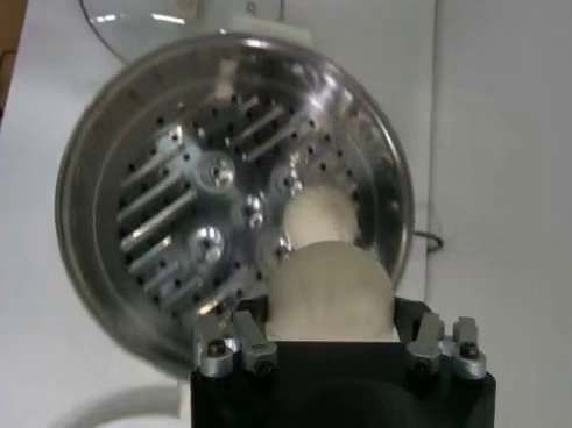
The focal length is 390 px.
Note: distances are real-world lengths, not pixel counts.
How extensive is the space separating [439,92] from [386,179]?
1.086 ft

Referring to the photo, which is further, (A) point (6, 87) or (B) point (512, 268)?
(A) point (6, 87)

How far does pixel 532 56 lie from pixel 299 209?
0.326 meters

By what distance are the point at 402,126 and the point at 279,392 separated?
54.8cm

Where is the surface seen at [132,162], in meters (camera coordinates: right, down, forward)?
(-0.144, -0.049, 0.375)

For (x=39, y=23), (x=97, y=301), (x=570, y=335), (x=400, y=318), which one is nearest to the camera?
(x=400, y=318)

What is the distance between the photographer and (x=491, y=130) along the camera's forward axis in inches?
18.94

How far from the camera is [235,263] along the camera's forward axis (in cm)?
39.1

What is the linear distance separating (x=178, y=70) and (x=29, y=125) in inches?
10.92

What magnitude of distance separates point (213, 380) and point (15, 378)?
0.450 m

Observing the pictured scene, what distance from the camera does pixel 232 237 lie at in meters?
0.393

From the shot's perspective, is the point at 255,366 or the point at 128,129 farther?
the point at 128,129

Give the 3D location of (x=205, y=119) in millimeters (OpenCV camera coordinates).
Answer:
(-81, -96, 398)

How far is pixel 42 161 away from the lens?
505mm

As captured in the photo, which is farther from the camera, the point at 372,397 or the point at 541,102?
the point at 541,102

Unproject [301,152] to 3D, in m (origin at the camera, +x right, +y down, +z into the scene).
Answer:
(0.017, -0.065, 0.413)

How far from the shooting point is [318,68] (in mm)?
364

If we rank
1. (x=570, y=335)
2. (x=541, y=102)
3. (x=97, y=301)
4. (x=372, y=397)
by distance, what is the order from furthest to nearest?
(x=541, y=102)
(x=570, y=335)
(x=97, y=301)
(x=372, y=397)

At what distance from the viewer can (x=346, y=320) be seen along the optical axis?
20.8cm

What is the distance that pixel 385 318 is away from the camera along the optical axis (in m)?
0.212

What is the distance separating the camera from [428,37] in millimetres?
641

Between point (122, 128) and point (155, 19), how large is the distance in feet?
0.897

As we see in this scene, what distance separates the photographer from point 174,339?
13.99 inches
